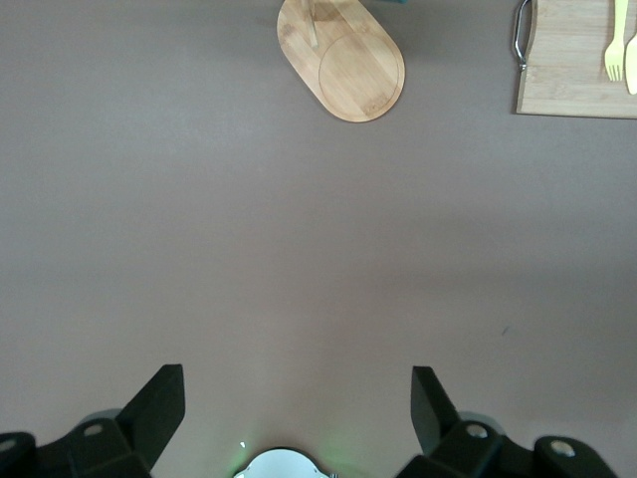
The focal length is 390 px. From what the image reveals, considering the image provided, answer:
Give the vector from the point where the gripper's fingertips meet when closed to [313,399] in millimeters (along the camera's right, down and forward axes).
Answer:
(-5, 222, 534)

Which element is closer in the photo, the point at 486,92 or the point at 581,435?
the point at 486,92

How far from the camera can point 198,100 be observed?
0.597 m

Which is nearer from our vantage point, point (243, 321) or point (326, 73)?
point (326, 73)

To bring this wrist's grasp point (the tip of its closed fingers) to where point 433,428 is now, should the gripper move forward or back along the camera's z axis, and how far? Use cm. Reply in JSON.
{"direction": "back", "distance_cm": 4.6}

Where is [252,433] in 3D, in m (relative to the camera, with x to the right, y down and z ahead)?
(-0.129, 0.355, 0.715)

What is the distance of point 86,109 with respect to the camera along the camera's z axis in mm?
602

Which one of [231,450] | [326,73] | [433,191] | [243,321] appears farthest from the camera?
[231,450]

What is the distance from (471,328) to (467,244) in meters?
0.149

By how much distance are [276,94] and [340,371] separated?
0.480 m

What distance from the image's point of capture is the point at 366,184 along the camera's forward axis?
0.620 m

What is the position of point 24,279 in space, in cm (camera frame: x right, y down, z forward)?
(-51.4, 6.2, 66.1)

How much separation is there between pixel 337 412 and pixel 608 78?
2.276 feet

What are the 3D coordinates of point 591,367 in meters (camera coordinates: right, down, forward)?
(0.479, 0.221, 0.677)

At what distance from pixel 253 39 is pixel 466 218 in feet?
1.426

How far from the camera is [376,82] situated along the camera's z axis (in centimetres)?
57.8

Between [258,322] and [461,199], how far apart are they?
39.7cm

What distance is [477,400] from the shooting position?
27.31 inches

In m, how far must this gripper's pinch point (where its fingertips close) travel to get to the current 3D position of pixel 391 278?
0.502

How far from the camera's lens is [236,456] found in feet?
2.381

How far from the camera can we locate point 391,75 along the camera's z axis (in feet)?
1.889

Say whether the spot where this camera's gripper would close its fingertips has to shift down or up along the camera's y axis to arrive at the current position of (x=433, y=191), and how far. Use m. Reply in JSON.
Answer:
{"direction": "up", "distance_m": 0.145}

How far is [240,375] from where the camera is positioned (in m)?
0.691

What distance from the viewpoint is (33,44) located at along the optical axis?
0.585 metres

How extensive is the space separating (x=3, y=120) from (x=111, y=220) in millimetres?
223

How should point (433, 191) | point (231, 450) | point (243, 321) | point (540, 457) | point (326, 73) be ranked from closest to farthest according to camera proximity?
point (540, 457), point (326, 73), point (433, 191), point (243, 321), point (231, 450)

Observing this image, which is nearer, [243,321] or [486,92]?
[486,92]
